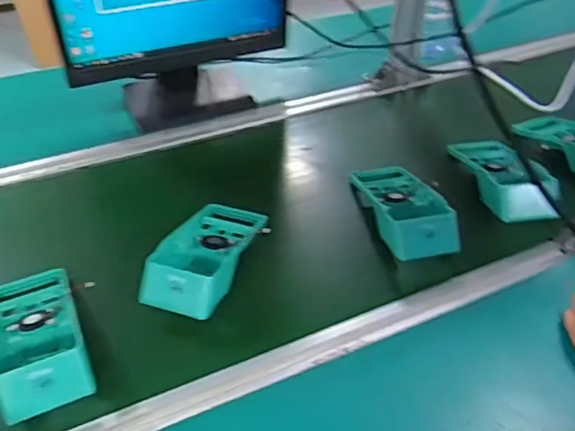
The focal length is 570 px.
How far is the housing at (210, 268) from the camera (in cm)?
66.9
